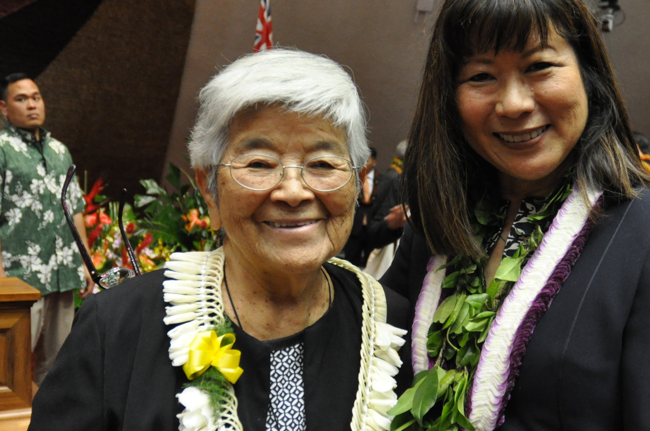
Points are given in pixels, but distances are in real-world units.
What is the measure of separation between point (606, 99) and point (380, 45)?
8016 millimetres

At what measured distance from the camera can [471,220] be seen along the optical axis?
132cm

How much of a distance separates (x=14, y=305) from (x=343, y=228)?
4.33 ft

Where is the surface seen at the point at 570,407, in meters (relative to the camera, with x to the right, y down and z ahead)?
(0.37, 0.29, 1.04)

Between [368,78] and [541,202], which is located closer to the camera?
[541,202]

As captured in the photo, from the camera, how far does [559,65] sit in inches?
45.8

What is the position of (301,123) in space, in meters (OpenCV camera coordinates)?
(-0.04, -0.16, 1.23)

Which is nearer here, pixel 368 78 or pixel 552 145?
pixel 552 145

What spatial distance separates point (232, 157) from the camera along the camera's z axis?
1.24m

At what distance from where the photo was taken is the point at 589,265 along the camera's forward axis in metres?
1.10

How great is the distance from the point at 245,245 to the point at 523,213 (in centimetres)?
49

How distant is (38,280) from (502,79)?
3704 millimetres

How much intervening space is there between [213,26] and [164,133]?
63.7 inches

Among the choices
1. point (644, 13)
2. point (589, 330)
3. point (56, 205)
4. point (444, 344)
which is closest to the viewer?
point (589, 330)

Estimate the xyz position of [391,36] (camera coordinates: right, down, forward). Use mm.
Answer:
(829, -2189, 8903)

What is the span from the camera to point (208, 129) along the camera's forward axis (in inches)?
50.2

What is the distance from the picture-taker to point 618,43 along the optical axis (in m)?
8.70

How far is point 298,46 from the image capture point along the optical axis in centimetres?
882

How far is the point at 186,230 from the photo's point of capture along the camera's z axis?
14.6 ft

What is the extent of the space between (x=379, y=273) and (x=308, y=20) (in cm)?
390

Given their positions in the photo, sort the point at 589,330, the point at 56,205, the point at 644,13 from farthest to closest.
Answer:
1. the point at 644,13
2. the point at 56,205
3. the point at 589,330

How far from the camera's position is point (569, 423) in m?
1.04
